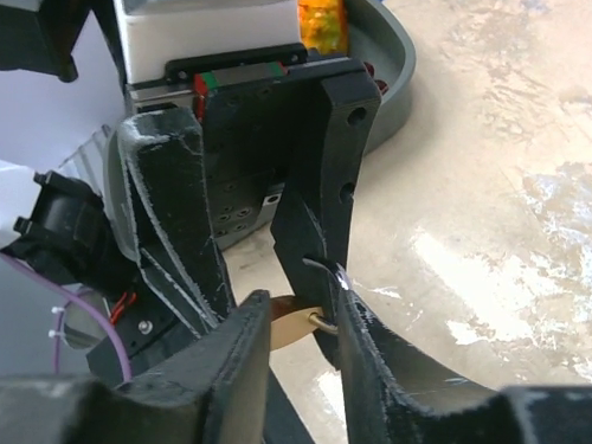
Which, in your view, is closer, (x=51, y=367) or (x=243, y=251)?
(x=243, y=251)

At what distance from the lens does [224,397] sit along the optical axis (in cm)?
7.0

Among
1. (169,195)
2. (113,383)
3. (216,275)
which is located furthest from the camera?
(113,383)

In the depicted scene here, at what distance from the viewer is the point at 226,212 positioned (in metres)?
0.209

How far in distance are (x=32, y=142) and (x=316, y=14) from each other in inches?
18.26

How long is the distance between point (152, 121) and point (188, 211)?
0.033m

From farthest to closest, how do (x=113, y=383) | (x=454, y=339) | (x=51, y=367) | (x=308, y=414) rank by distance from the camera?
1. (x=51, y=367)
2. (x=113, y=383)
3. (x=308, y=414)
4. (x=454, y=339)

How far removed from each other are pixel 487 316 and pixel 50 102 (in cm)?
63.0

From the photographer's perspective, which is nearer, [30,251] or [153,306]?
[30,251]

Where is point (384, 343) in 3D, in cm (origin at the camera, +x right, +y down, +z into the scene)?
(1.8, 2.5, 9.5)

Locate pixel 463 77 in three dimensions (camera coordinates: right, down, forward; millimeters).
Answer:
(164, -141, 456)

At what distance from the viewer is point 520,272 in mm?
342

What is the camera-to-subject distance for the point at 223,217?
0.696 ft

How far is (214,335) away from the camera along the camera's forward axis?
0.332 feet

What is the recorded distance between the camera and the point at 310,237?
0.192 m

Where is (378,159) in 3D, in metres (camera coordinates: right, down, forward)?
(0.080, -0.061, 0.455)

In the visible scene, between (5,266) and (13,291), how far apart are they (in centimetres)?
5.9

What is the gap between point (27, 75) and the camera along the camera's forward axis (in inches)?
24.71

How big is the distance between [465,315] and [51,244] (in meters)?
0.348

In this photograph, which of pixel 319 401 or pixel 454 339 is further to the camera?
pixel 319 401

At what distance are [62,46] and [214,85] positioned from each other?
0.110m

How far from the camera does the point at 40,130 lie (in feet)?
2.232

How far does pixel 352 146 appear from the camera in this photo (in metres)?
0.172
